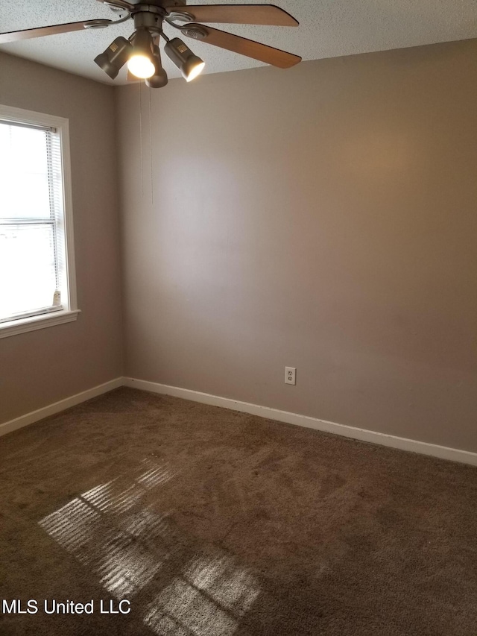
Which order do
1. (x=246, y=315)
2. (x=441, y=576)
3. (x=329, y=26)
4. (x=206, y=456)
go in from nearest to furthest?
1. (x=441, y=576)
2. (x=329, y=26)
3. (x=206, y=456)
4. (x=246, y=315)

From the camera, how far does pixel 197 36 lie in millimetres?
1895

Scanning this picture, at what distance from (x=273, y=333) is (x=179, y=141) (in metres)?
1.55

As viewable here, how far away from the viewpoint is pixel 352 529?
2400 millimetres

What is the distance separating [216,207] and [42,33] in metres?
1.85

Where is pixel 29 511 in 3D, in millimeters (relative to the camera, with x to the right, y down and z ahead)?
(-1026, 951, 2496)

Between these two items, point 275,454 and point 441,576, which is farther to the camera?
point 275,454

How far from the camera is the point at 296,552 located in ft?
7.32

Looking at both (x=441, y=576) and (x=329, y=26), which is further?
(x=329, y=26)

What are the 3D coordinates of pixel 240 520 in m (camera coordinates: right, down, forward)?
(0.01, 0.98, 2.46)

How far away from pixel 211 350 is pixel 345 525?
69.1 inches

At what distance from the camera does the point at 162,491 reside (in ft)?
8.85

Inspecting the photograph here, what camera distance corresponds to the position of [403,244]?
9.88ft

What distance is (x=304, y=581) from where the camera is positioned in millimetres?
2059

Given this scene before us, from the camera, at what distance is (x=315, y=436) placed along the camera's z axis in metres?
3.37

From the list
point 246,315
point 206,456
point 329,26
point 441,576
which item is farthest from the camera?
point 246,315

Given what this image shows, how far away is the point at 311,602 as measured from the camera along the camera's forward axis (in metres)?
1.95

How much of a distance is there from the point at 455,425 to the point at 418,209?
1294mm

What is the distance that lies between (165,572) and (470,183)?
2.48 m

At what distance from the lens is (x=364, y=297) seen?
3.18 m

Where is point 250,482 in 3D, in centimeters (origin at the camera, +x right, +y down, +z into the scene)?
(6, 90, 280)

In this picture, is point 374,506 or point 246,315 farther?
point 246,315

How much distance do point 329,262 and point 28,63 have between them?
230 centimetres
